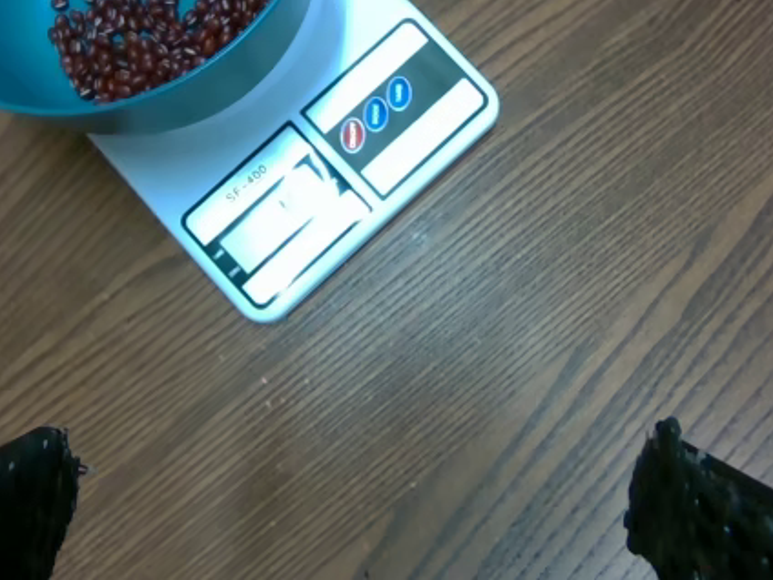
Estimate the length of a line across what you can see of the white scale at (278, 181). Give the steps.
Physical span ≈ 15.1 cm
Edges: (175, 238), (422, 17)
Span in the image = √((422 − 175)² + (238 − 17)²) = 331 px
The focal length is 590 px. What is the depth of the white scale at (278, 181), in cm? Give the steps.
Distance = focal length × physical span ÷ span in the image = 590 × 15.1 ÷ 331 = 26.9 cm
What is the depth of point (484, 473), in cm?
25.5
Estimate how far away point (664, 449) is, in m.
0.09
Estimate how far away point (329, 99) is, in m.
0.27
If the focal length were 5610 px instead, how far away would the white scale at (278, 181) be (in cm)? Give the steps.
Distance = focal length × physical span ÷ span in the image = 5610 × 15.1 ÷ 331 = 255.9 cm
